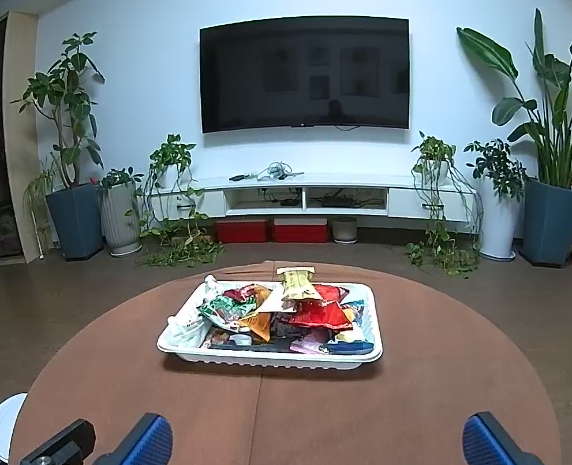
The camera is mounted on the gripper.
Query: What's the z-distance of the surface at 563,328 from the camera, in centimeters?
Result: 121.5 centimeters
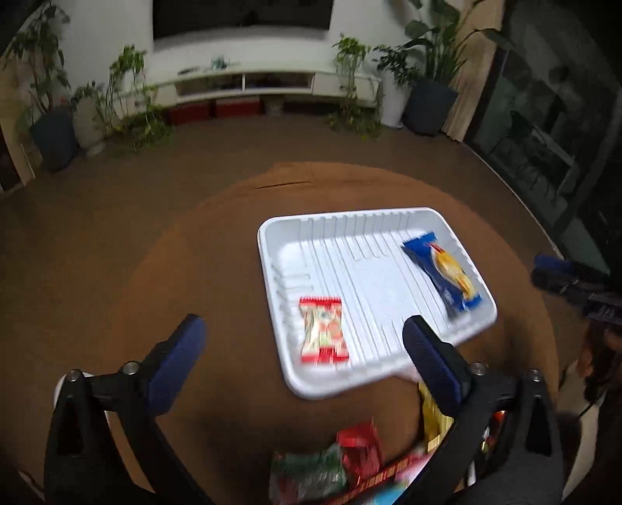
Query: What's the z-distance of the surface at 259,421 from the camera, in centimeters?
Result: 19.6 centimeters
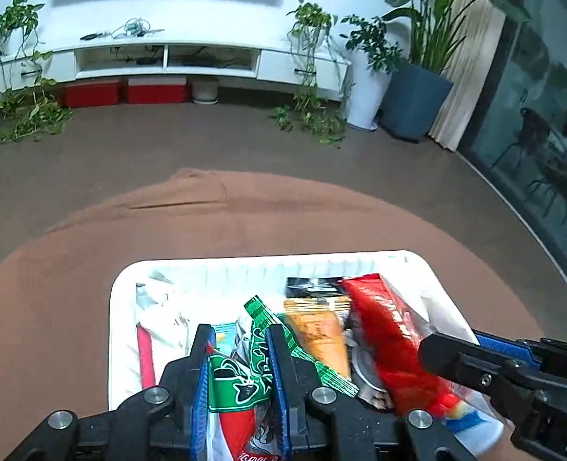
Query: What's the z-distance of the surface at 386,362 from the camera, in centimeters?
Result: 18.3 centimeters
